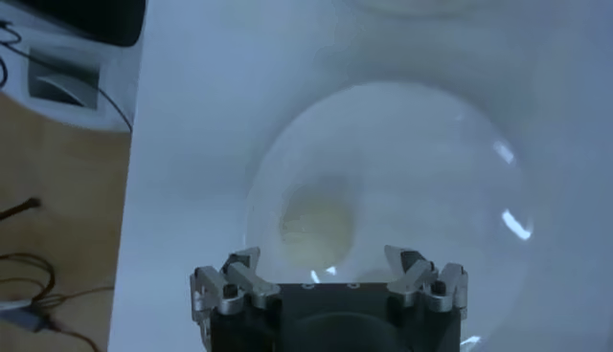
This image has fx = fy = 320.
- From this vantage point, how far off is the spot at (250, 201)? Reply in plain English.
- Roughly 32.6 cm.
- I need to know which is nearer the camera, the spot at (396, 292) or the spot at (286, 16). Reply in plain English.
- That's the spot at (396, 292).
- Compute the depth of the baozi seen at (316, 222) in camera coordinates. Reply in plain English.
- The depth is 33.3 cm.
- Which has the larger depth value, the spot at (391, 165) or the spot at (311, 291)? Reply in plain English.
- The spot at (391, 165) is farther.
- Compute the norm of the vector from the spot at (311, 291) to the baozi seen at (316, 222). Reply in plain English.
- 17.7 cm
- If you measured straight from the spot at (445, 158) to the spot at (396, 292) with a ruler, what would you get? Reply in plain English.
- About 22.4 cm apart.
